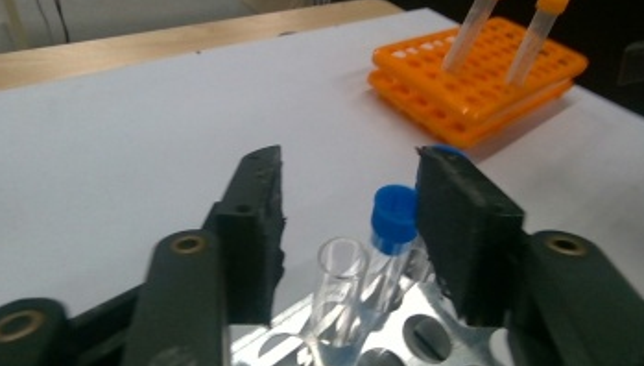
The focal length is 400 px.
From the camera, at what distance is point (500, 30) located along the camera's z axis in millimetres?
477

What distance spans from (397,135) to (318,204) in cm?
12.2

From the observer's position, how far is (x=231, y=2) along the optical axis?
2.065m

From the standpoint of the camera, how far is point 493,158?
0.370 metres

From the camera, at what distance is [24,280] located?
0.208 meters

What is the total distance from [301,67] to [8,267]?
0.313 meters

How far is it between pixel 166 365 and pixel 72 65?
435 mm

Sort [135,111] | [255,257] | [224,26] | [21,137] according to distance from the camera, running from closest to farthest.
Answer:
[255,257] → [21,137] → [135,111] → [224,26]

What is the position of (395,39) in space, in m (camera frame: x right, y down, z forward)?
(0.097, -0.189, 0.526)

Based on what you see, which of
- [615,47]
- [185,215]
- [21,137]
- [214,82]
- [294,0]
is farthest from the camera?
[294,0]

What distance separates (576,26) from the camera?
0.977m

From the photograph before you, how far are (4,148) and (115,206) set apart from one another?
3.88 inches

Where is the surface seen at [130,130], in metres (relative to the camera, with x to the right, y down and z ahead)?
(-0.151, -0.041, 0.309)

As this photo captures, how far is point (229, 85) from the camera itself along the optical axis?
37.9 cm

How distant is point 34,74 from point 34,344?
1.358ft

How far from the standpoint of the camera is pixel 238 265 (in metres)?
0.079

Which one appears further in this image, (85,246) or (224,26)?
(224,26)

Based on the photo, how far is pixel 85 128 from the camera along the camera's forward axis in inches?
11.85

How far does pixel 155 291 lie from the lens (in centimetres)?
6.1

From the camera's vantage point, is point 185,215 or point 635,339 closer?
point 635,339

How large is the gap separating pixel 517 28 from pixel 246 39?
334 millimetres

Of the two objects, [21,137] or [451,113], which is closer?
[21,137]

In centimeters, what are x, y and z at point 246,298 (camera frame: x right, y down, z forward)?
(-1.5, 2.3, 8.1)
